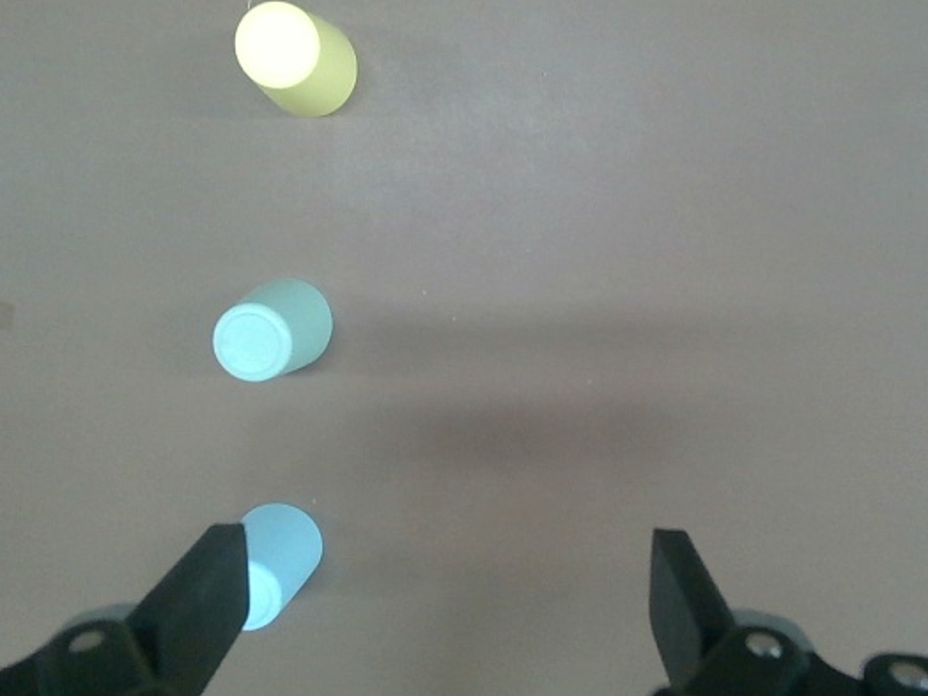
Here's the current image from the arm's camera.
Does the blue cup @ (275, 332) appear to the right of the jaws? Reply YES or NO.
NO
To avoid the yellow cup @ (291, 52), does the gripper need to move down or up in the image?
down
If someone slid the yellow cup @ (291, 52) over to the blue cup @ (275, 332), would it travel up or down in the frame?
down
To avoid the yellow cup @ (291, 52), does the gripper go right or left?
right
